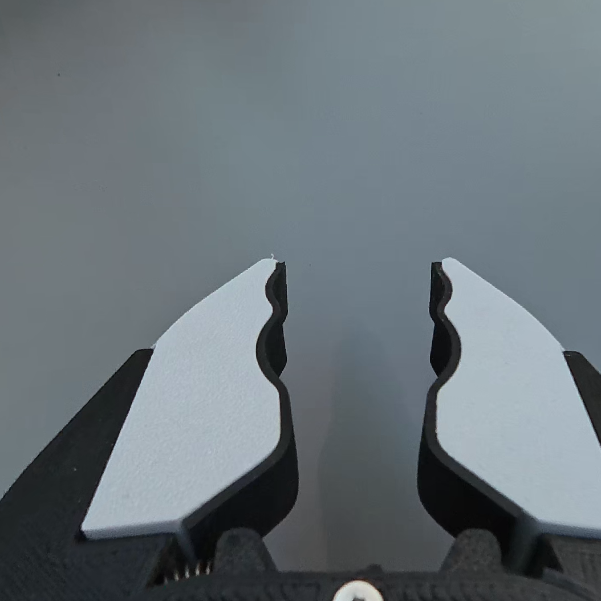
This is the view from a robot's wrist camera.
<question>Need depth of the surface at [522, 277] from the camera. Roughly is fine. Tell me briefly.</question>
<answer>From where the picture was taken, the surface at [522, 277] is about 18 cm away.</answer>
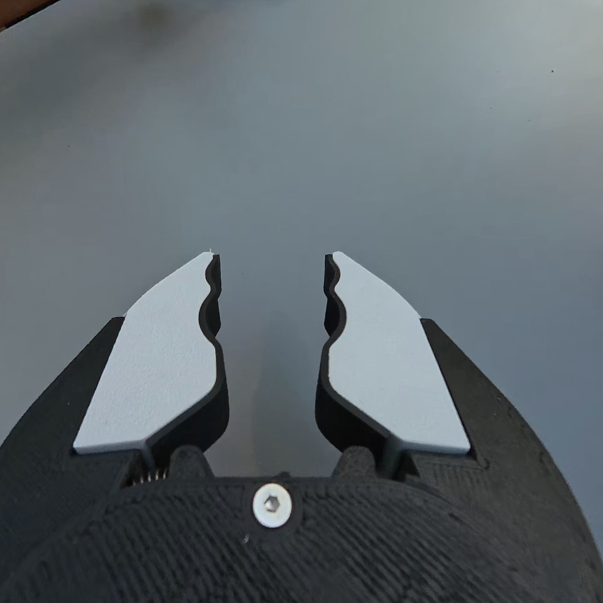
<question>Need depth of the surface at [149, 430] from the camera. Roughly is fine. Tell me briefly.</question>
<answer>From where the picture was taken, the surface at [149, 430] is about 6 cm away.</answer>
